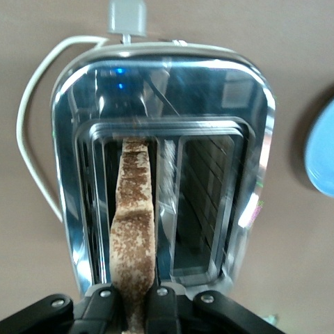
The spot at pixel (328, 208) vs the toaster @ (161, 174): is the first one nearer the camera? no
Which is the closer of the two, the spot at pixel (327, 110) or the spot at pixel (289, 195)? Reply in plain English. I'd say the spot at pixel (327, 110).
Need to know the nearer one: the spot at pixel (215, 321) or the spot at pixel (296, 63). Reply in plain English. The spot at pixel (215, 321) is closer to the camera.
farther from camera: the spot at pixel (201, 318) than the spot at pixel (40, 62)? no
